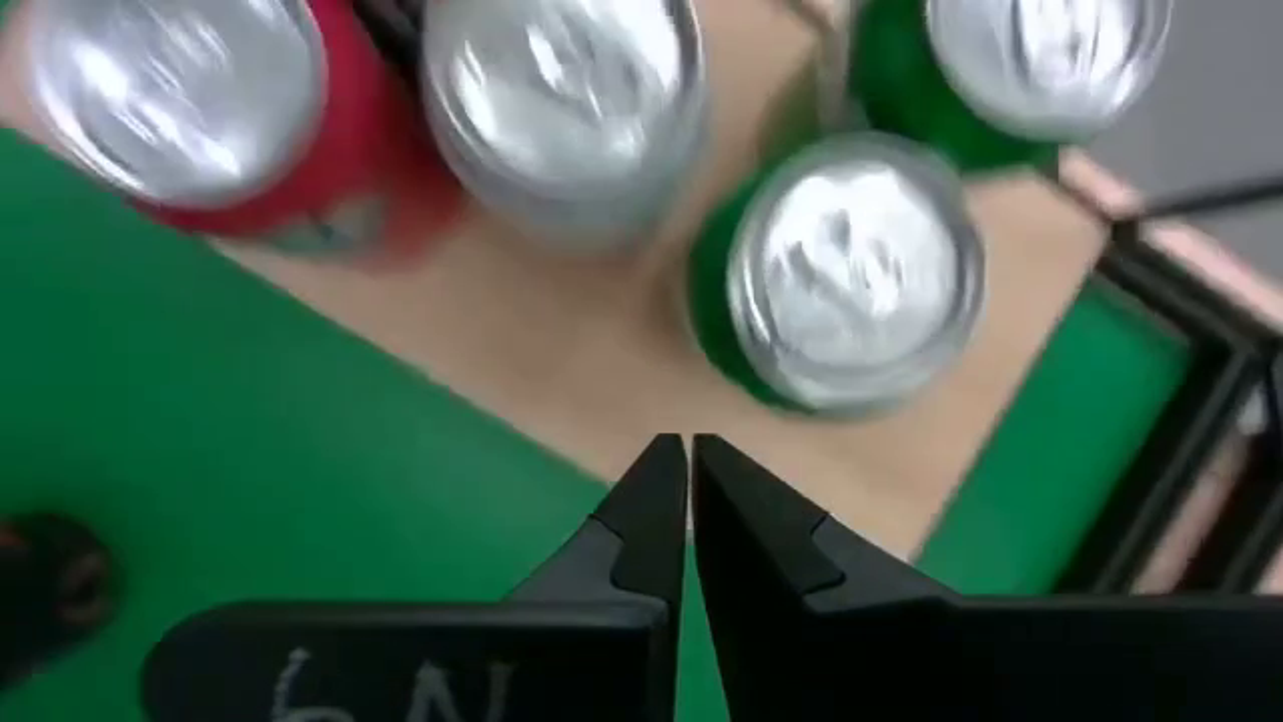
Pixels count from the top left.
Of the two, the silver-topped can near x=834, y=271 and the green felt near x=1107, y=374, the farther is the green felt.
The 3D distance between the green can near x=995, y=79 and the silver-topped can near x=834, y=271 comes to 5.2 centimetres.
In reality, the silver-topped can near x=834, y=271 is 6.3 centimetres wide.
